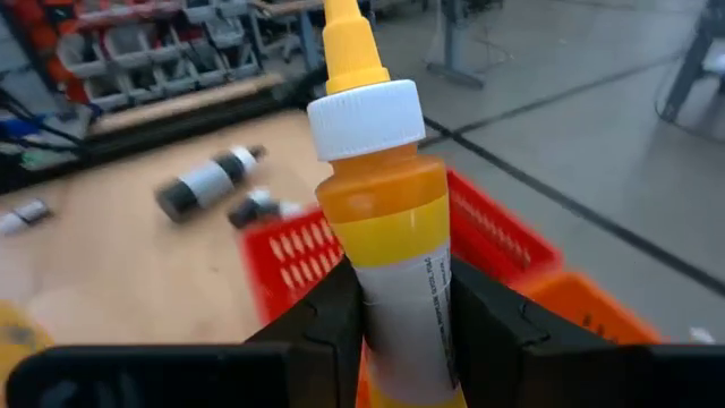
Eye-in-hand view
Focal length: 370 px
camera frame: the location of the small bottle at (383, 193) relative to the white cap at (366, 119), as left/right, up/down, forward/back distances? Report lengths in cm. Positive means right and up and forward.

[0.3, -1.5, 0.0]

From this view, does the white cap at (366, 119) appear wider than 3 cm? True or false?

False

